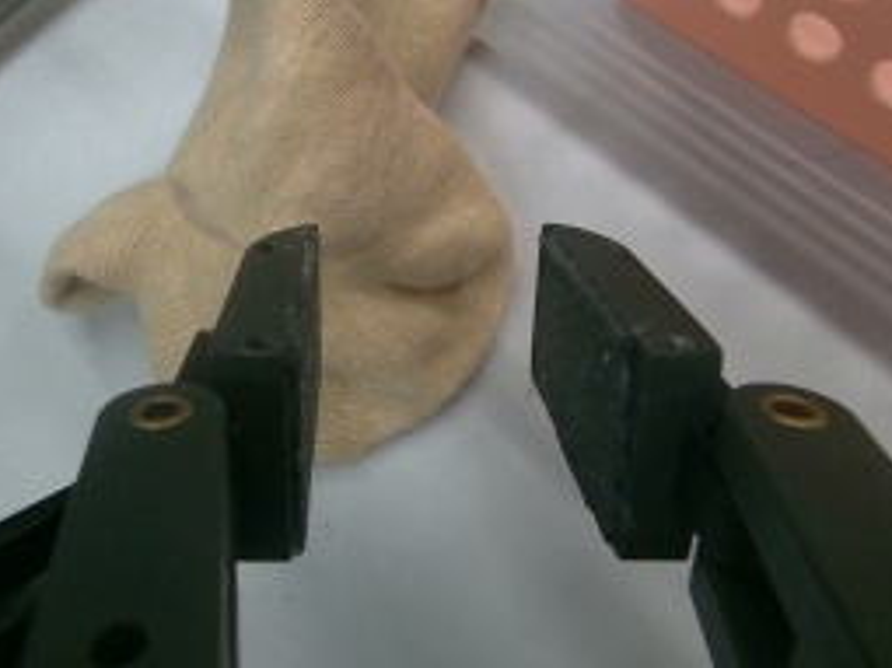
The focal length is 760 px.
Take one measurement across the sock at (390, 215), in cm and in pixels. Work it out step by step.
Actual size ≈ 6.3 cm
Opposite edges: (199, 106), (508, 283)
Size in pixels = √((508 − 199)² + (283 − 106)²) = 356 px
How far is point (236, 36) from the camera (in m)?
0.127
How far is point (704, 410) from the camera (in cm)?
7.1
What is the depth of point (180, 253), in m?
0.133
